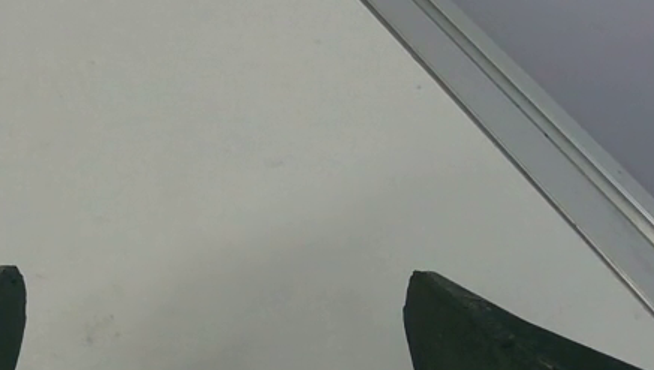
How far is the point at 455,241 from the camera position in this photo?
264mm

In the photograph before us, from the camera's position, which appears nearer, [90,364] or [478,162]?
[90,364]

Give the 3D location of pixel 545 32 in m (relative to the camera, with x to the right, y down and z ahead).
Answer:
(0.107, -0.076, 0.345)

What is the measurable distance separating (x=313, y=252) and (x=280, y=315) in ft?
0.097

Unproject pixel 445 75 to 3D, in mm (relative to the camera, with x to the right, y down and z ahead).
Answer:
(57, -54, 333)

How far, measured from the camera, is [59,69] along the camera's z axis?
0.959ft

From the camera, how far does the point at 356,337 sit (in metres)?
0.238

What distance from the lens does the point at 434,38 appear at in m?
0.348

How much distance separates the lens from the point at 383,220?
266 millimetres

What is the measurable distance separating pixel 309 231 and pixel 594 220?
122 mm

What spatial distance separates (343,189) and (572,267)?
0.092 meters

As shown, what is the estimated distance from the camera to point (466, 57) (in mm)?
343

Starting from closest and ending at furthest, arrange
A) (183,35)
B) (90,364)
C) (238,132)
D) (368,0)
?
1. (90,364)
2. (238,132)
3. (183,35)
4. (368,0)

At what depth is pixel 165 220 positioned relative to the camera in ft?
0.835

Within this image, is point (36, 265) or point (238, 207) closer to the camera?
point (36, 265)

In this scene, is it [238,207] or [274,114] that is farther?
[274,114]

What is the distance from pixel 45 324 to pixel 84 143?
8.3 centimetres

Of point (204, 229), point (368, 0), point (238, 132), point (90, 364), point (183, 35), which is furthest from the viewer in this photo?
point (368, 0)

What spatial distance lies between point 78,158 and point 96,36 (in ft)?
0.239

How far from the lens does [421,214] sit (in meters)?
0.270

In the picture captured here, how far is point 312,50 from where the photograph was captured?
1.033 feet

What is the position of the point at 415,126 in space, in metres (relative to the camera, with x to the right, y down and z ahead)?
(0.037, -0.025, 0.294)

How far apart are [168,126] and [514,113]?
0.163 meters
